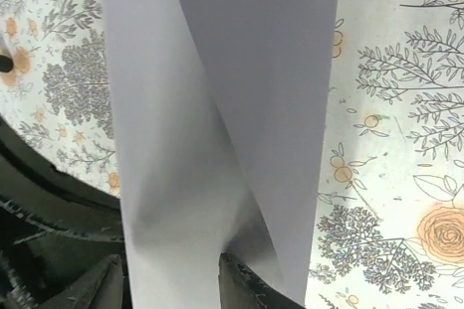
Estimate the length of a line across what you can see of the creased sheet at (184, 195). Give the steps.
True size ≈ 4.4 cm
Edge pixels: (122, 204), (247, 187)
Size in pixels = √((247 − 122)² + (204 − 187)²) = 126 px
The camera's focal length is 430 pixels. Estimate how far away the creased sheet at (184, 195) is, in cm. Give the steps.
Depth = focal length × true size / size in pixels = 430 × 4.4 / 126 = 15.0 cm
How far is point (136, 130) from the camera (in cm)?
13.5
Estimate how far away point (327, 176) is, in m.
0.313
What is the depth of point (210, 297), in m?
0.175
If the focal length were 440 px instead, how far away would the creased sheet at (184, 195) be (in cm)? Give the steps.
Depth = focal length × true size / size in pixels = 440 × 4.4 / 126 = 15.4 cm
